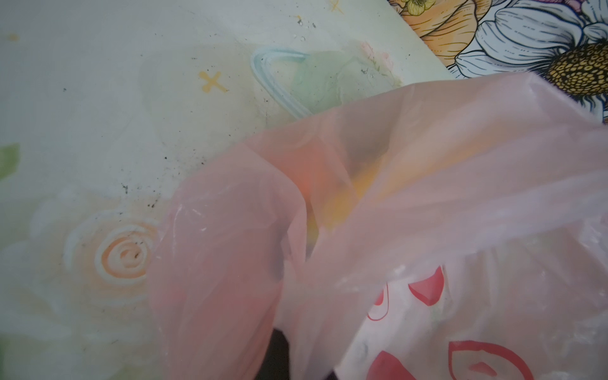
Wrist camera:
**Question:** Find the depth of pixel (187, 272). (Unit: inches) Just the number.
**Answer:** 5.2

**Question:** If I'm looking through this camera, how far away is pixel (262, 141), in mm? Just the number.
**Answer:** 178

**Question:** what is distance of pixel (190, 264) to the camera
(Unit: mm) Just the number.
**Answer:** 134

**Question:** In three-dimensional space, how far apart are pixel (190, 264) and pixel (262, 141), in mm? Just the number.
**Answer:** 100

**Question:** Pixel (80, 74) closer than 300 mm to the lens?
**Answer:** Yes

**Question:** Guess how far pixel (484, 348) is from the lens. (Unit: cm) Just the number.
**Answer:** 21.2

